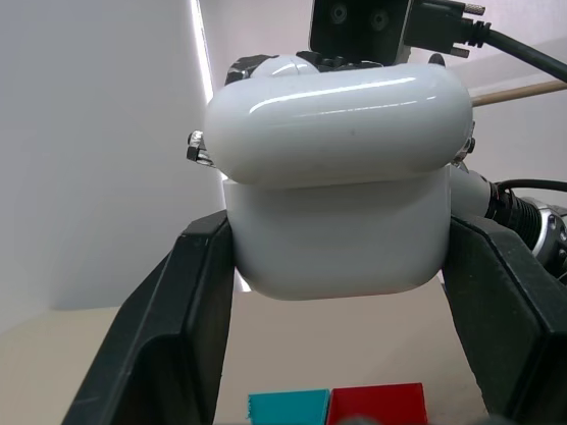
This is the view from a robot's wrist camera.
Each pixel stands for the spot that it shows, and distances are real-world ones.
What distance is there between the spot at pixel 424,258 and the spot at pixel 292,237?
I get 29 mm.

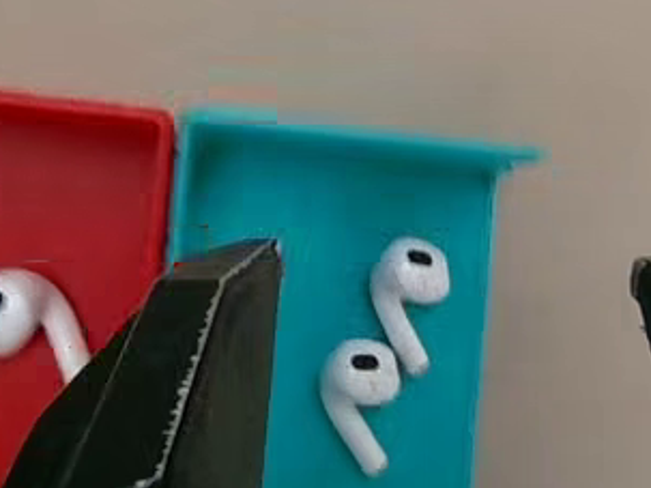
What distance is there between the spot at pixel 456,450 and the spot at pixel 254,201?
I get 72 mm.

